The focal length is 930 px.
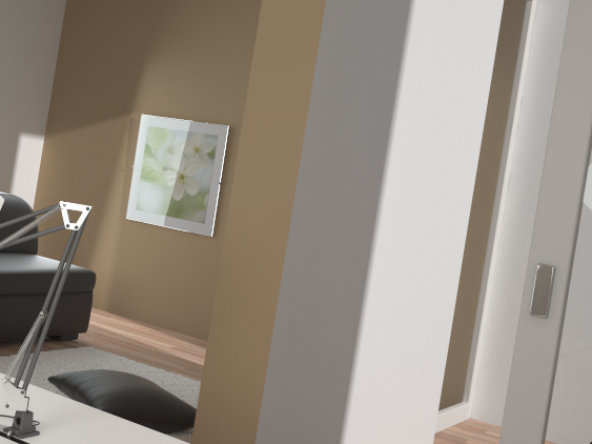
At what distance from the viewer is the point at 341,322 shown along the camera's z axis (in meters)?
3.62

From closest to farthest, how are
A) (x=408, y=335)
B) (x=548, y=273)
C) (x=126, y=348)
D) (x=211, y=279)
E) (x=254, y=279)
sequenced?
1. (x=548, y=273)
2. (x=254, y=279)
3. (x=408, y=335)
4. (x=126, y=348)
5. (x=211, y=279)

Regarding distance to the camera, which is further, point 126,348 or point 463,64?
point 126,348

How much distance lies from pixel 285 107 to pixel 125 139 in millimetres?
4198

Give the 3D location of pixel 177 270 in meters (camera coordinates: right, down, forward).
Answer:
(-0.89, 0.36, 6.87)

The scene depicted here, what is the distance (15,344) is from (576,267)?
12.3 feet

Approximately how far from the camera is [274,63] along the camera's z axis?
319 cm

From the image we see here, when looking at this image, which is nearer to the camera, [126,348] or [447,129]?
[447,129]

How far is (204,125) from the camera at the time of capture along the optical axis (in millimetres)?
6754

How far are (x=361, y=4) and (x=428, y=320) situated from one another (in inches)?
67.9

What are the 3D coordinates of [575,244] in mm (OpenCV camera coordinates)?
(819, 63, 2832)

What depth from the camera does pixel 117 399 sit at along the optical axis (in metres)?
4.05

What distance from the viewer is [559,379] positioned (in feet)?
9.33

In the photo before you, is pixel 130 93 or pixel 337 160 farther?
pixel 130 93

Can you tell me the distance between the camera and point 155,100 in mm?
7024

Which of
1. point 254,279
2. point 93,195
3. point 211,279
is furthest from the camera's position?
point 93,195

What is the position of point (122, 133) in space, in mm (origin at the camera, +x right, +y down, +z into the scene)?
(-1363, -698, 7166)

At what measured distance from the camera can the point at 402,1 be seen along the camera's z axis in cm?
364

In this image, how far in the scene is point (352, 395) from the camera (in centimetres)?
383

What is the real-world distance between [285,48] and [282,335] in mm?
984

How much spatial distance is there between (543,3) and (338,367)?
3.05 metres

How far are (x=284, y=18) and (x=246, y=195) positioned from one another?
0.63 meters

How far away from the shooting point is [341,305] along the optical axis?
3599 millimetres
